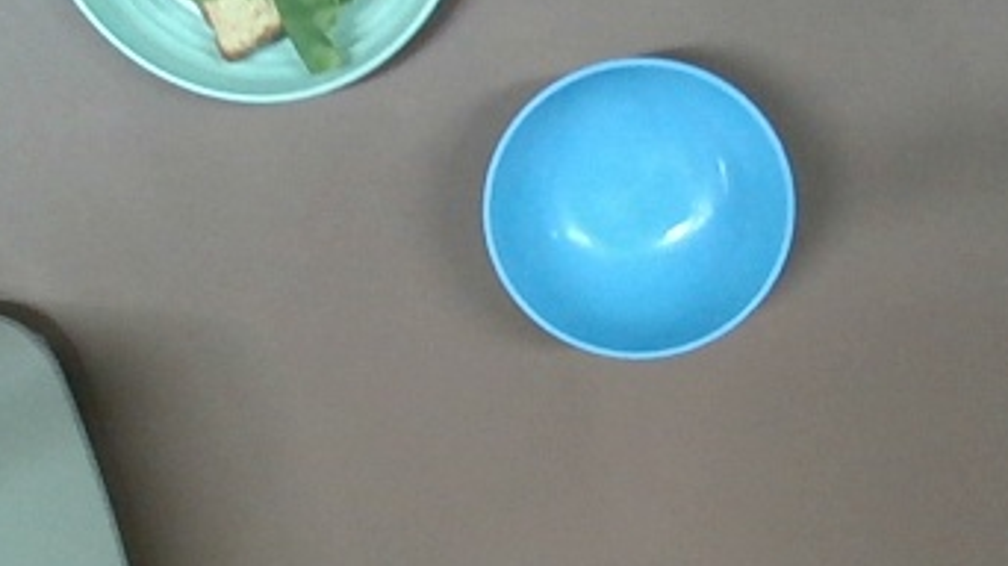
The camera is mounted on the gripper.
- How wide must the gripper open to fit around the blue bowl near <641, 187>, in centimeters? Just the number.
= 13.7
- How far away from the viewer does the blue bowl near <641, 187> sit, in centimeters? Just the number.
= 54.3
